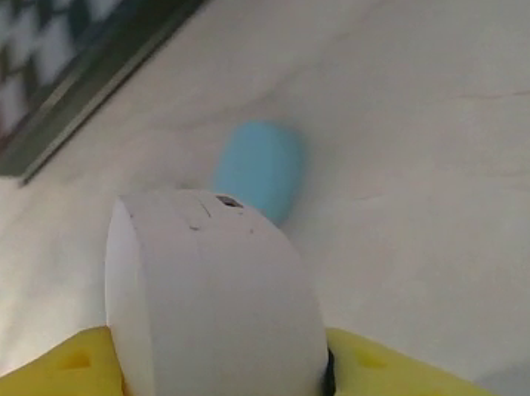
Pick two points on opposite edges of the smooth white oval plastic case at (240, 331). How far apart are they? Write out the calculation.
True span ≈ 2.9 cm
Opposite edges: (117, 355), (321, 316)
Span in the image = √((321 − 117)² + (355 − 316)²) = 208 px
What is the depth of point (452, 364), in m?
0.233
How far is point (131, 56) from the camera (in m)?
0.403
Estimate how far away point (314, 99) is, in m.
0.296
